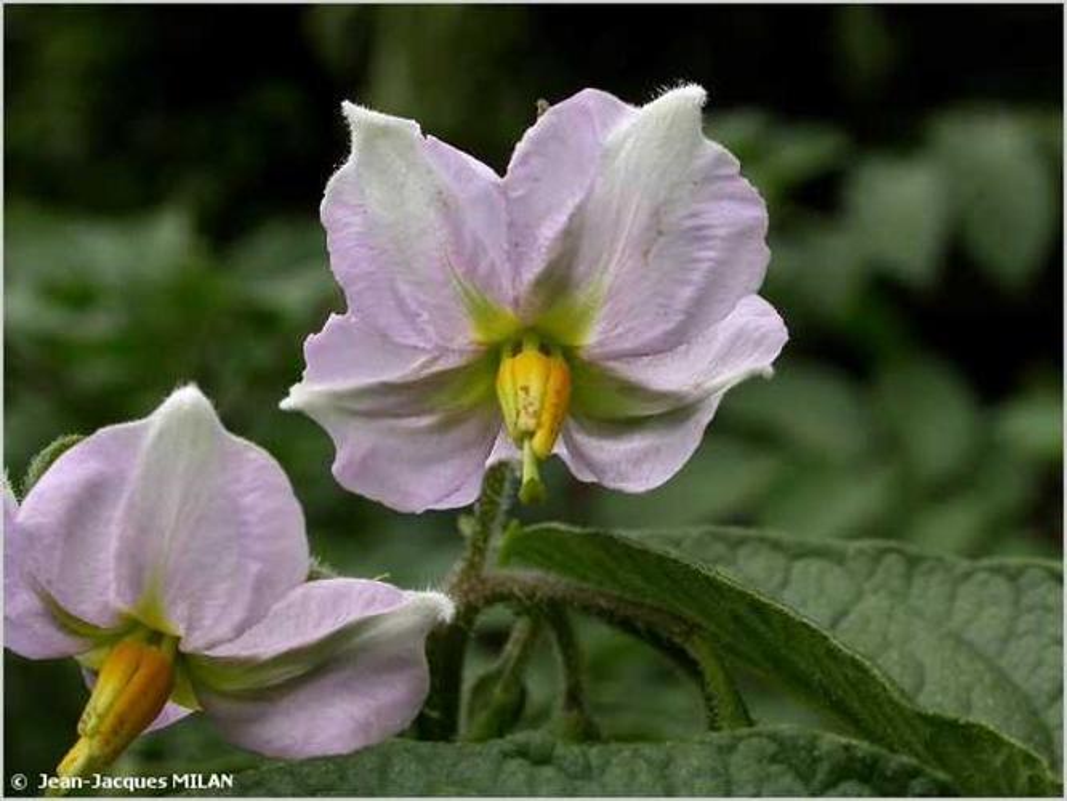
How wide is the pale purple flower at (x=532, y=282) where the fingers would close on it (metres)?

I'd put it at 0.031 metres.

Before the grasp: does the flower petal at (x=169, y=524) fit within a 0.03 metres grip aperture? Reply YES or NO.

YES.

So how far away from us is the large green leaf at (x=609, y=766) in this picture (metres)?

0.162 metres.

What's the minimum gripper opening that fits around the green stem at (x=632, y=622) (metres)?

I'd say 0.002 metres.

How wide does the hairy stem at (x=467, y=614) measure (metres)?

Around 0.002 metres, I'd say.

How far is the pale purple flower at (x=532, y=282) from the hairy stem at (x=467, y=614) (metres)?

Roughly 0.021 metres in a straight line.

